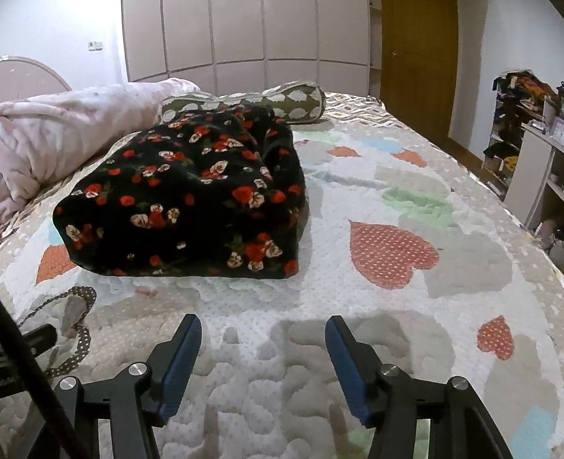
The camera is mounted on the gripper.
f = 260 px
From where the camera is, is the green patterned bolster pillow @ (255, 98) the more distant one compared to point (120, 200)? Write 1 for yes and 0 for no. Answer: 1
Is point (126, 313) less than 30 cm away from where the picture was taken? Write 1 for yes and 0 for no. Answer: 1
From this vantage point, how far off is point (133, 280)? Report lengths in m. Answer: Around 0.190 m
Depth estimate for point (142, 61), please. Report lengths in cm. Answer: Around 172.1 cm
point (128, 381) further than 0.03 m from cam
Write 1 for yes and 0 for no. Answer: 1
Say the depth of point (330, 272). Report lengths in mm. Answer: Around 202 mm
